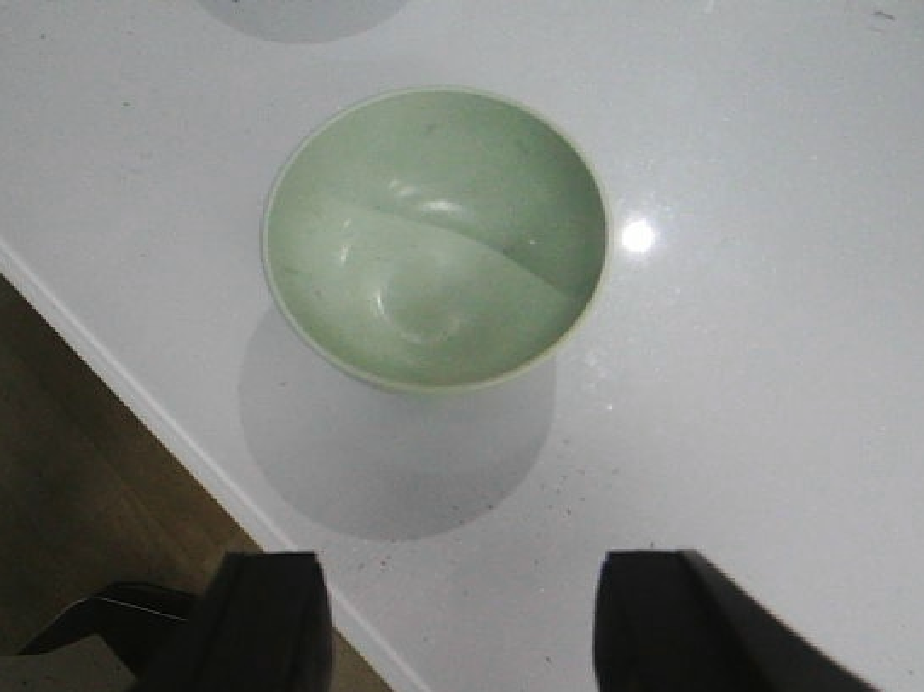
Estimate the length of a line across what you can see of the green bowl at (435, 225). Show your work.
Physical size ≈ 12.8 cm
Edges: (263, 240), (606, 240)
Apparent size = 606 - 263 = 343 px
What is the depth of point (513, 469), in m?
0.352
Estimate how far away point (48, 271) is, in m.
0.385
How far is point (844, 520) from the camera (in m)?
0.346
